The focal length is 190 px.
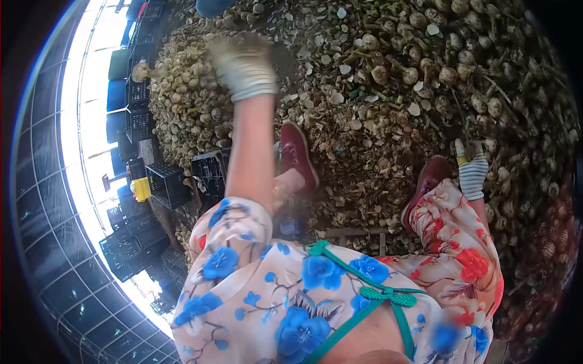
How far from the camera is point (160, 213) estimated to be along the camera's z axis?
203.3cm

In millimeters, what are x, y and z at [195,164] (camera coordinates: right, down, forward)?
(-495, -88, 739)

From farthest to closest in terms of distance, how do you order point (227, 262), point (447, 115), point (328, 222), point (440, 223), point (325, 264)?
point (328, 222) > point (447, 115) > point (440, 223) > point (325, 264) > point (227, 262)

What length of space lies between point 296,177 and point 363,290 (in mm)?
407

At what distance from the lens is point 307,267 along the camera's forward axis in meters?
0.201

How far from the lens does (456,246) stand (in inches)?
7.50

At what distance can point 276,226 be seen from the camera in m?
0.768

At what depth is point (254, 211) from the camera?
27.0 cm

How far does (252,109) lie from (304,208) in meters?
0.491

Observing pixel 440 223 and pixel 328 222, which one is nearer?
pixel 440 223

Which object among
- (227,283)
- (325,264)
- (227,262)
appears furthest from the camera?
(325,264)

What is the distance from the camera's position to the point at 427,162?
1.476 feet

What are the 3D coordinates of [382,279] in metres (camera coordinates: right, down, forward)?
(0.096, 0.118, 0.193)

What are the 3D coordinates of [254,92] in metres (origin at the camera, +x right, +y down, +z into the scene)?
(-0.080, -0.145, 0.265)

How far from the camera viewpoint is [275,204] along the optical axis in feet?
1.563

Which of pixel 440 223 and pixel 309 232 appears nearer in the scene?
pixel 440 223

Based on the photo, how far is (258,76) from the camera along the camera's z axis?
0.254 metres

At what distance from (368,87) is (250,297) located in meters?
0.588

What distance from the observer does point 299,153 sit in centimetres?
58.1

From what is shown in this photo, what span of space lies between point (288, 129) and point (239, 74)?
33.9 cm

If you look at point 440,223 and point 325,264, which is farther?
point 440,223

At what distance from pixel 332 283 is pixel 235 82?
307 millimetres

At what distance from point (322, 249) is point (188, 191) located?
5.393 ft
